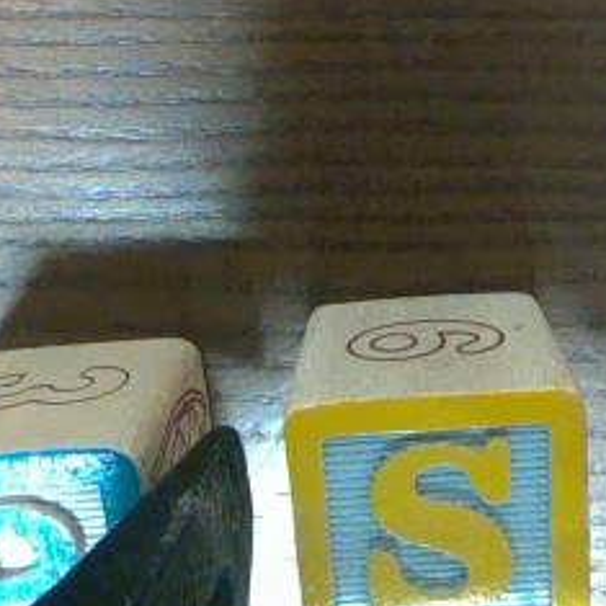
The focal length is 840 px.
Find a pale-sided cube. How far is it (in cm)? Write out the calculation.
Pixel: (437, 429)
Edges: (293, 475), (587, 471)
Apparent span = √((587 - 293)² + (475 - 471)²) = 294 px
Real span ≈ 2.9 cm
Depth = focal length × real span / apparent span = 840 × 2.9 / 294 = 8.3 cm
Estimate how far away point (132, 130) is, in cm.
10.6
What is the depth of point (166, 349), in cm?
10.5
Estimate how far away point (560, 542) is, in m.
0.083
